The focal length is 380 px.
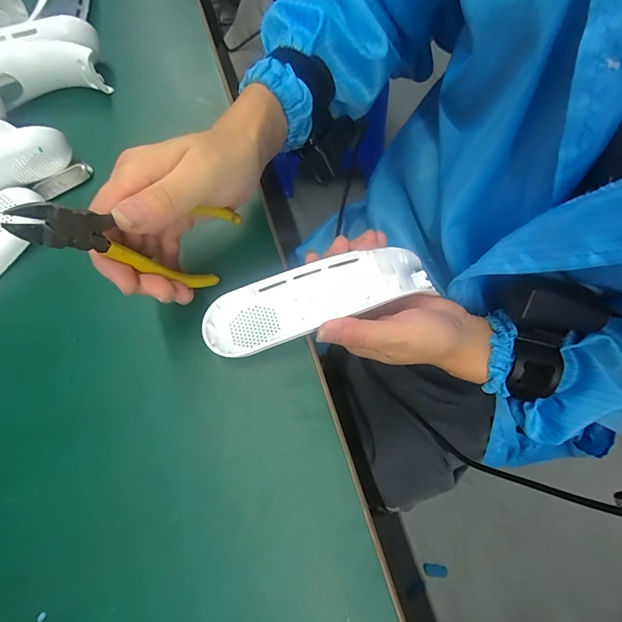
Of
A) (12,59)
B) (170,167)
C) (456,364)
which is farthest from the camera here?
(12,59)

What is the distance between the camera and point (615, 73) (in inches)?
6.57

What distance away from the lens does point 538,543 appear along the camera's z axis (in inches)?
41.49

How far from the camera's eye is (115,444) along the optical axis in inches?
10.76

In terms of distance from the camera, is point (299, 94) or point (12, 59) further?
point (12, 59)

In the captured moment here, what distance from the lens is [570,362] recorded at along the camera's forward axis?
11.12 inches

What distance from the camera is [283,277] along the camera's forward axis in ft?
0.956

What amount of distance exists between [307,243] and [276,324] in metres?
0.275

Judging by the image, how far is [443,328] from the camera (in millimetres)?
265

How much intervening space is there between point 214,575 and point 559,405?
0.872 feet

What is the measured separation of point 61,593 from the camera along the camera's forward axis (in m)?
0.239

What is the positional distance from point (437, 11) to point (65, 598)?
48.9 centimetres

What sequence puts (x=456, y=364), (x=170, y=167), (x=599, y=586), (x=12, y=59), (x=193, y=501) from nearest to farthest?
(x=170, y=167), (x=193, y=501), (x=456, y=364), (x=12, y=59), (x=599, y=586)

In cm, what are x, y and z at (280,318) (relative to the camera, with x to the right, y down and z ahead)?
(-2.4, 0.6, 29.2)

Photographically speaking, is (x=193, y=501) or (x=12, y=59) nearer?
(x=193, y=501)

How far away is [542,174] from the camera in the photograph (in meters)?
0.244

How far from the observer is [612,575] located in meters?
1.005

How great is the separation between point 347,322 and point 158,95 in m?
0.329

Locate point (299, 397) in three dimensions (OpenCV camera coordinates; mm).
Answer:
(-8, 63, 275)

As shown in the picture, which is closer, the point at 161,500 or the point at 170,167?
the point at 170,167

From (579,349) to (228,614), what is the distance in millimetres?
301

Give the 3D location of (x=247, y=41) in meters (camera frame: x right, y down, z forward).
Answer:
(-0.124, -0.527, 0.740)

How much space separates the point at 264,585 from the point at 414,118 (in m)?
0.450
